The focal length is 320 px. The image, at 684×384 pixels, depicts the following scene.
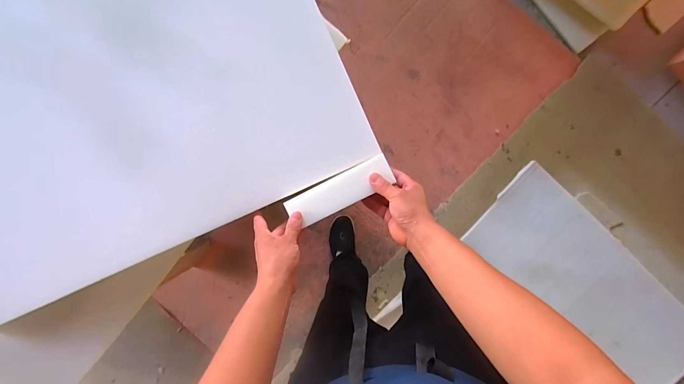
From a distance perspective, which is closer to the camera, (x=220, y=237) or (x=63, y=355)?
(x=63, y=355)

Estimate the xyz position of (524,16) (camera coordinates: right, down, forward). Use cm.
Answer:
(70.3, -67.4, 122.3)

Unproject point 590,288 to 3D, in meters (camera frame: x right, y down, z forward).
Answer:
(0.971, 0.377, 1.245)

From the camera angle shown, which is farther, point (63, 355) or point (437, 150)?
point (437, 150)

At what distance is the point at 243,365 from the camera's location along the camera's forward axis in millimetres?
359

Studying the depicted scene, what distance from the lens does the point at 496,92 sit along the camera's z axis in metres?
1.203

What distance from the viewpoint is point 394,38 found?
122.1 cm

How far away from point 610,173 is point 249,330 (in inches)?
57.24

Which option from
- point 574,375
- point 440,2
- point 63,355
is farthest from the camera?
point 440,2

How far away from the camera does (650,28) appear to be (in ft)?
3.888

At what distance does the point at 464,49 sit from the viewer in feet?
4.002

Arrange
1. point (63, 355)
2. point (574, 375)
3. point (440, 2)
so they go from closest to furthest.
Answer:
point (574, 375), point (63, 355), point (440, 2)

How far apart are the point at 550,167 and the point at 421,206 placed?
41.97 inches

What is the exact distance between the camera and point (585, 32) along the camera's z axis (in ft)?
3.802

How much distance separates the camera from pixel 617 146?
3.987 ft

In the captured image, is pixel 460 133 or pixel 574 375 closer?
pixel 574 375

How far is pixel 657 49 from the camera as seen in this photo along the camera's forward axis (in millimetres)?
1231

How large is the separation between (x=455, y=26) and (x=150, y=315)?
168.6 centimetres

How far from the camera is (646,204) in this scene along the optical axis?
1251 mm

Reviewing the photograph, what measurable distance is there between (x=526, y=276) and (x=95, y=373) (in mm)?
1783

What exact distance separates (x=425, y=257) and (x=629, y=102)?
1.236 metres

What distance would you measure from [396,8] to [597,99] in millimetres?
815

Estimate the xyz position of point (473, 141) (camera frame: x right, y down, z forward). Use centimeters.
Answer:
(51.3, -19.8, 124.2)
